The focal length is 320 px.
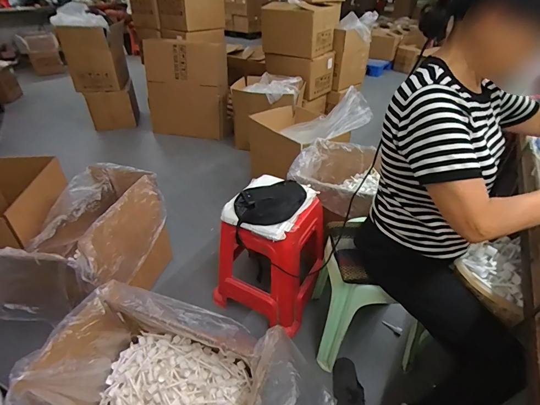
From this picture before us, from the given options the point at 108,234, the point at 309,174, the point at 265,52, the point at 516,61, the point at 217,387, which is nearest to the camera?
the point at 516,61

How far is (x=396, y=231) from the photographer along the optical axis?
2.565ft

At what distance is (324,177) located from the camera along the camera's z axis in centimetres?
159.6

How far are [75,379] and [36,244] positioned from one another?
52.9 centimetres

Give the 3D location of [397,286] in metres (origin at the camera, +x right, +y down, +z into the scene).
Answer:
(0.335, 0.222, 0.846)

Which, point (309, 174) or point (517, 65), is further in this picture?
point (309, 174)

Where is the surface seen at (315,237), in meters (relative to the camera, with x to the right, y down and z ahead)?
(0.177, 0.135, 1.242)

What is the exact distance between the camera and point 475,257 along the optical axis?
81.9 cm

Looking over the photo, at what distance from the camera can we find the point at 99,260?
0.99 meters

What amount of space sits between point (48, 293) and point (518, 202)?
4.027ft

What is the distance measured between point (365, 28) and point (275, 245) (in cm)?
228.6

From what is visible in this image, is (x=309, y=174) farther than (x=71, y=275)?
Yes

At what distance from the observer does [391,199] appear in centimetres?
75.5

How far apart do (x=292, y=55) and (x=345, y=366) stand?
216.3 centimetres

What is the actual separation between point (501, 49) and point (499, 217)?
30.8 centimetres

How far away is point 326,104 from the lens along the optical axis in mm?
2768

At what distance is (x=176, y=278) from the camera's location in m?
1.50

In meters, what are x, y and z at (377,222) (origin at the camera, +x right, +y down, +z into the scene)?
(0.271, 0.051, 0.810)

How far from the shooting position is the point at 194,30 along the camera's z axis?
2.38 meters

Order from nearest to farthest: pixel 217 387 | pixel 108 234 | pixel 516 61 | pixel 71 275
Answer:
pixel 516 61 → pixel 217 387 → pixel 71 275 → pixel 108 234

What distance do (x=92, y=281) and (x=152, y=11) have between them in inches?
80.58

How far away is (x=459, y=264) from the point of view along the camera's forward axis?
791 millimetres
